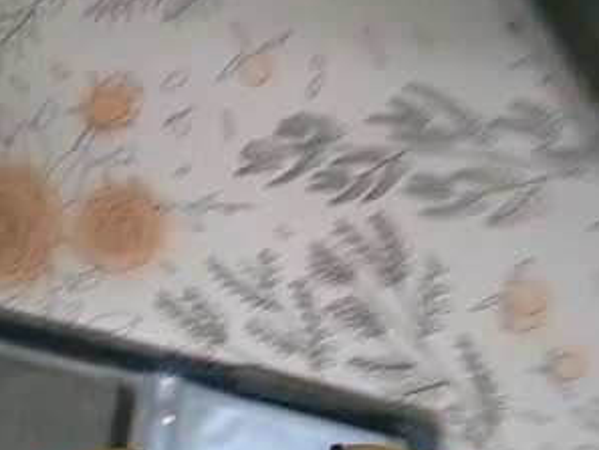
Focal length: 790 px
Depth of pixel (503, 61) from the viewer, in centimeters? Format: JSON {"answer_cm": 21.7}
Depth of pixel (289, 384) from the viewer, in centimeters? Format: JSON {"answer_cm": 23.2}
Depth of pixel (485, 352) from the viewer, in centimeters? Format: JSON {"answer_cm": 22.1}
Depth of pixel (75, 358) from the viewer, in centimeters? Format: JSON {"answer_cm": 23.5}
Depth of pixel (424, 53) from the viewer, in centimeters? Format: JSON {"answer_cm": 22.2}
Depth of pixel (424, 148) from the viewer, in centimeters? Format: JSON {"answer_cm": 22.3}
